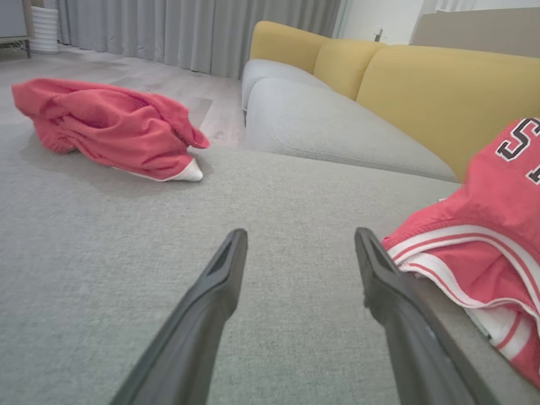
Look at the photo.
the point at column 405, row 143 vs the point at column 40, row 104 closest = point at column 40, row 104
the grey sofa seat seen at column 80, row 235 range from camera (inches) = 8.4
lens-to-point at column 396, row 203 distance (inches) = 13.5
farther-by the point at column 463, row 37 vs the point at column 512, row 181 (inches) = 39.7
